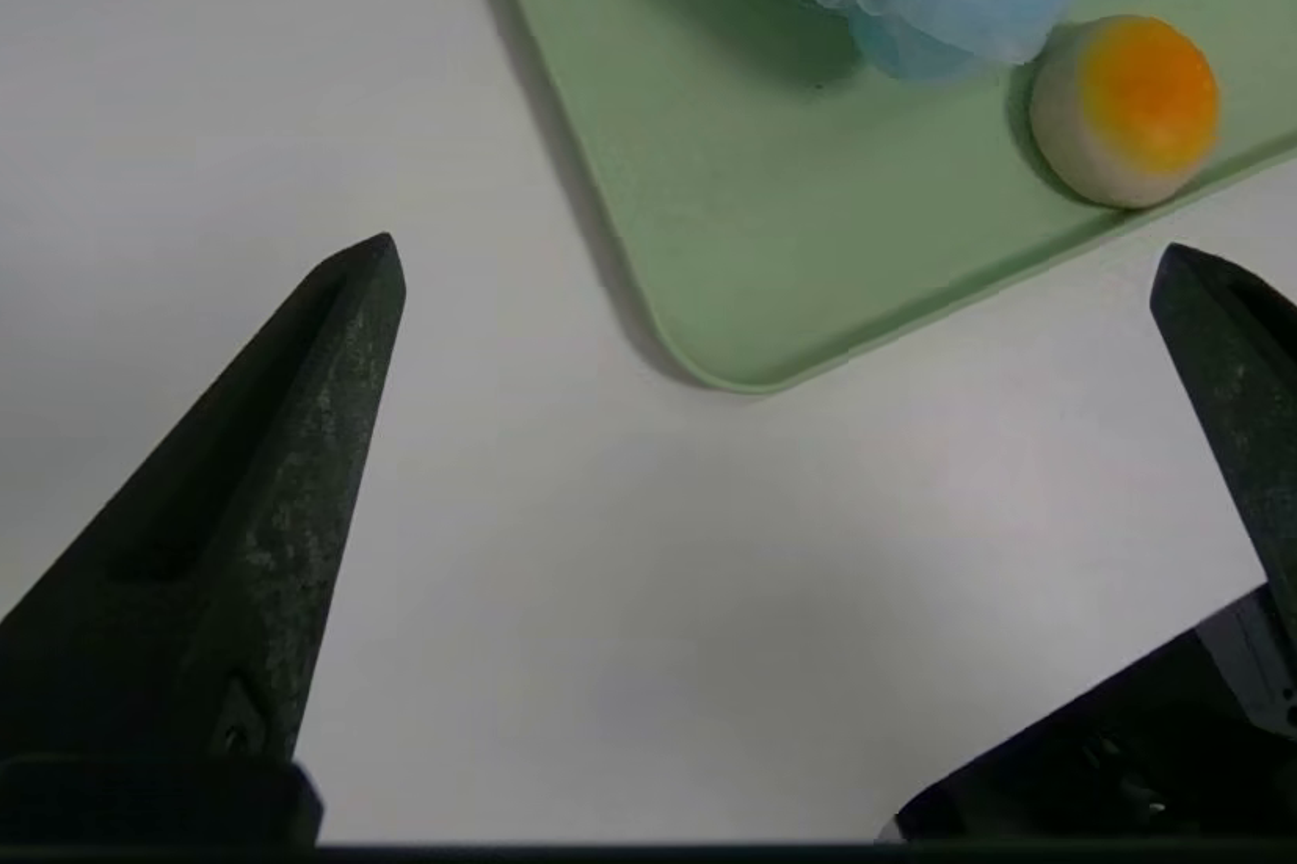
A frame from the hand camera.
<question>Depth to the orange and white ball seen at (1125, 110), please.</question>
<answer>13.2 inches</answer>
